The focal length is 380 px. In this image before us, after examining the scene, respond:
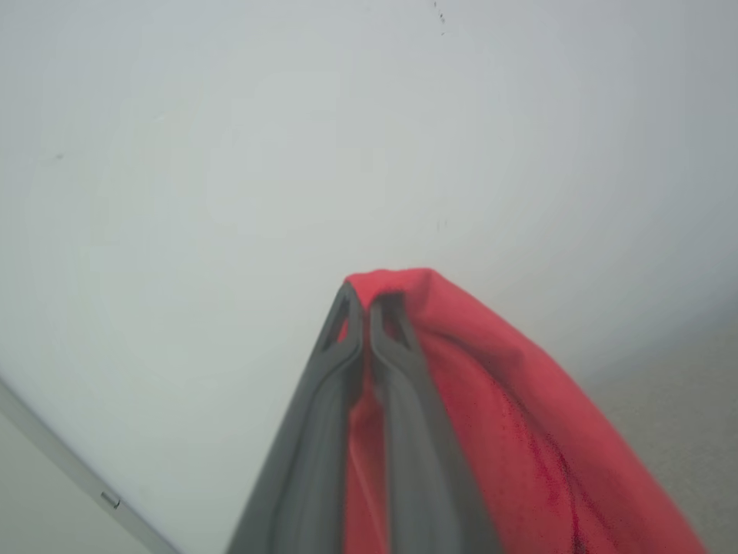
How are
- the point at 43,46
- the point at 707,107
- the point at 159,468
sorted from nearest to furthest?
the point at 43,46 < the point at 707,107 < the point at 159,468

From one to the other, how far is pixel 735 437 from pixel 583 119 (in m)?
0.40

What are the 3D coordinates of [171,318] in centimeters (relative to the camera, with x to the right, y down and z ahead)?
(-28.7, 6.1, 55.4)

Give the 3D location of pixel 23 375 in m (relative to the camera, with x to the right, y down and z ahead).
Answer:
(-0.481, 0.137, 0.520)

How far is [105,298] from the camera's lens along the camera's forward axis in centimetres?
53.9

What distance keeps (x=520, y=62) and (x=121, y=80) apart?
49.3 cm

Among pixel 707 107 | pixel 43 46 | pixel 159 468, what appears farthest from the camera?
pixel 159 468

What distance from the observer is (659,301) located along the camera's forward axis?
1.886 ft

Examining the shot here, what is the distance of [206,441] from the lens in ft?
2.07

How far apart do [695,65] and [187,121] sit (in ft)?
2.21

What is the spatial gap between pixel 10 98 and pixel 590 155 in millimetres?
735

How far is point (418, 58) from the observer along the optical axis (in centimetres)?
45.4

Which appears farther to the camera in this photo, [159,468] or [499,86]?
[159,468]

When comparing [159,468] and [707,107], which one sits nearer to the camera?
[707,107]

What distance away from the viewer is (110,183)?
0.49 meters

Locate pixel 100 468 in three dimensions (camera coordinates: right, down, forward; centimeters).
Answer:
(-41.0, 29.3, 57.5)

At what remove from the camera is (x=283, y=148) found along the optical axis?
483 millimetres

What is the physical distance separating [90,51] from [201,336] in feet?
1.28

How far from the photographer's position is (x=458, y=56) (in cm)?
45.4

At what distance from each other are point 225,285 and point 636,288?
2.042 ft

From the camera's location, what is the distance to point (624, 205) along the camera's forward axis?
20.59 inches

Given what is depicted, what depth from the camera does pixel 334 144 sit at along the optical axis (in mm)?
484

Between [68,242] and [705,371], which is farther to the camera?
[68,242]
